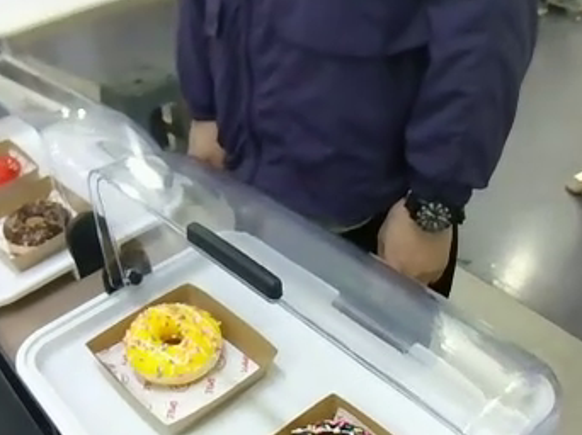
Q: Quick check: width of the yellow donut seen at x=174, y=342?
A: Something like 92mm.
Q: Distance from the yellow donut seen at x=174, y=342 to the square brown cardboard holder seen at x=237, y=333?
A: 62mm
